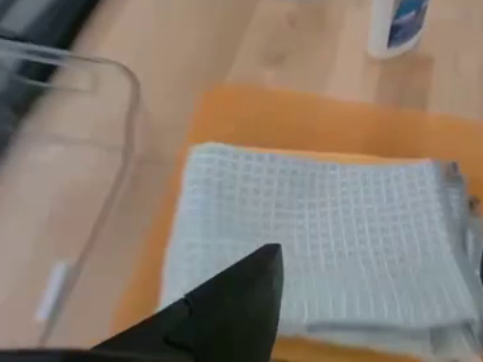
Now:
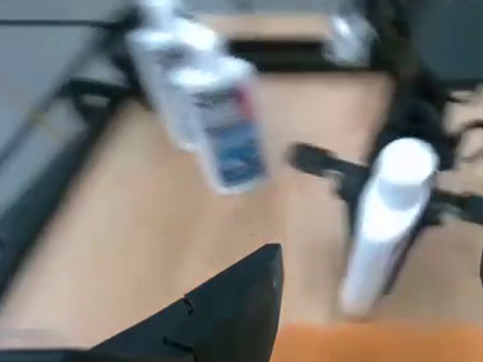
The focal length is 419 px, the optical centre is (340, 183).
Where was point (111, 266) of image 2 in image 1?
[166, 49]
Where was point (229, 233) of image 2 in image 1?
[284, 33]
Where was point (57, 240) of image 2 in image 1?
[112, 19]
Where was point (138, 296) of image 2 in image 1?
[193, 79]
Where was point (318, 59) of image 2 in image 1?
out of view
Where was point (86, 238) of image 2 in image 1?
[141, 21]
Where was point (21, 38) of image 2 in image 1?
out of view
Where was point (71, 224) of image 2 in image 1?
[125, 7]
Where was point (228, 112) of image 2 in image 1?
out of view
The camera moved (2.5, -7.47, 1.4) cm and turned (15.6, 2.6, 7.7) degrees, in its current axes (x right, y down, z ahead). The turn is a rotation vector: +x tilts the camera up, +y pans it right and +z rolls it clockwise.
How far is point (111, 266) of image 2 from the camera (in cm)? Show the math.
Match in image 1: (166, 49)
Lens distortion: small
With the camera's turn undone = (166, 49) rotated by (-15.6, -2.6, -7.7) degrees = (142, 190)
Shift in y = 190 - 266 = -76 px
Pixels from centre = 190 - 183 = 7 px
Depth = (focal length × move down - pixels from centre × move ahead) / shift = (419 × (-7.47) - 7 × 1.4) / (-76) = (-3129.93 - 9.8) / (-76) = -3139.73 / (-76) = 41.3 cm
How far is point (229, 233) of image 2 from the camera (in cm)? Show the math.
Match in image 1: (284, 33)
Lens distortion: small
With the camera's turn undone = (284, 33) rotated by (-15.6, -2.6, -7.7) degrees = (257, 162)
Shift in y = 162 - 233 = -71 px
Pixels from centre = 162 - 183 = -21 px
Depth = (focal length × move down - pixels from centre × move ahead) / shift = (419 × (-7.47) - (-21) × 1.4) / (-71) = (-3129.93 - (-29.4)) / (-71) = -3100.53 / (-71) = 43.7 cm
